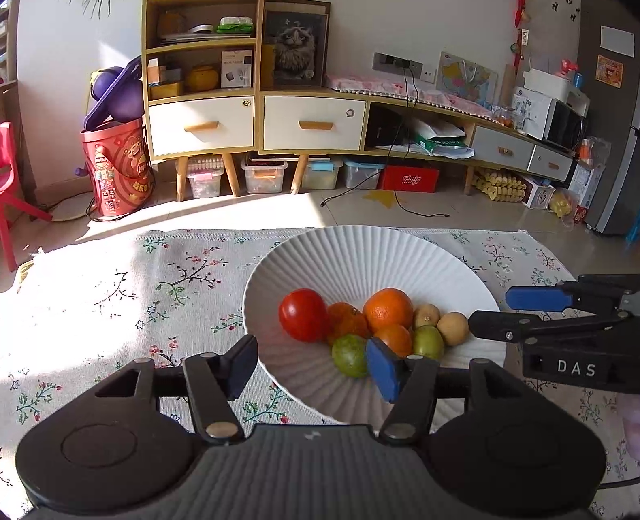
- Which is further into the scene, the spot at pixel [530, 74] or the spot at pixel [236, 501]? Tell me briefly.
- The spot at pixel [530, 74], it's more distant.
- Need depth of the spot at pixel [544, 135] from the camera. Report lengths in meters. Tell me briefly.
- The depth is 1.164 m.
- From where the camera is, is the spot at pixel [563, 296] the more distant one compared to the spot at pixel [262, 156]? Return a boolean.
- false
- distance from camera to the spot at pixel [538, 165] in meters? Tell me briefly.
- About 1.311 m.
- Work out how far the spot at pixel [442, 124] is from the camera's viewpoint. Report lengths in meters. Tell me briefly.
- 1.192 m or so.
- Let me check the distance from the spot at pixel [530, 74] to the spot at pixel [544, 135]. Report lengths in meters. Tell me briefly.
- Roughly 0.389 m.
